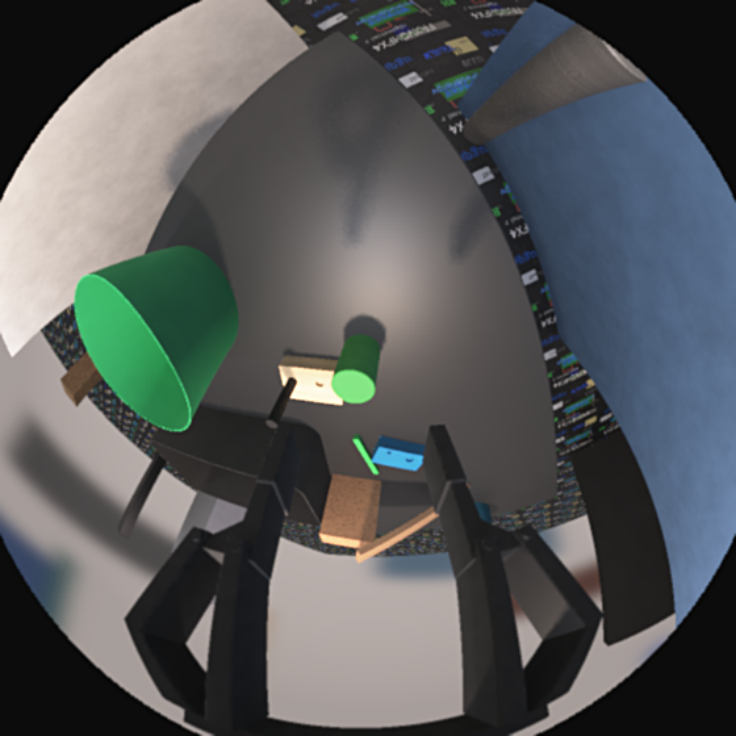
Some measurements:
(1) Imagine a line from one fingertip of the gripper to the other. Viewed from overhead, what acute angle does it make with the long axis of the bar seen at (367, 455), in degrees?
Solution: 71
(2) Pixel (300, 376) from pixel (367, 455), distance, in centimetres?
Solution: 17.9
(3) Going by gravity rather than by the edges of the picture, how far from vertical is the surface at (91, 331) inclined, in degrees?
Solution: 7
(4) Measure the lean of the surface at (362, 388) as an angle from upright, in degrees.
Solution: 90
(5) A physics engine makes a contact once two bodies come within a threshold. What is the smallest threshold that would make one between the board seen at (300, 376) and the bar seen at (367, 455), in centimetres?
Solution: 8.4
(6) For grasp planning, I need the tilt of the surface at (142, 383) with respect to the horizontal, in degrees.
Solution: 82
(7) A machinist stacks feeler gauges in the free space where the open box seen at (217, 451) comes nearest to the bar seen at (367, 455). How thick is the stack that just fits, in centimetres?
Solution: 5.5
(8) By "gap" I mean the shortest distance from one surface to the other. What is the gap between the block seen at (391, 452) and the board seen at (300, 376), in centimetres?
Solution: 9.3
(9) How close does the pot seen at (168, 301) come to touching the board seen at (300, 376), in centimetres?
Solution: 6.2
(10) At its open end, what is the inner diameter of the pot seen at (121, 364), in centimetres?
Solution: 18.5
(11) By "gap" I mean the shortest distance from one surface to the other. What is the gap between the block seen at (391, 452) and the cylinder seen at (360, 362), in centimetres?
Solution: 12.9
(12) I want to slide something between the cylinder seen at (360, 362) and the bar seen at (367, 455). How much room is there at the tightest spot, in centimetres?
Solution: 12.9
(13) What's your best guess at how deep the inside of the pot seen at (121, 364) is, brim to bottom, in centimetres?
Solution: 11.6
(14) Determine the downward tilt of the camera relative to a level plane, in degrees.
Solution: 51
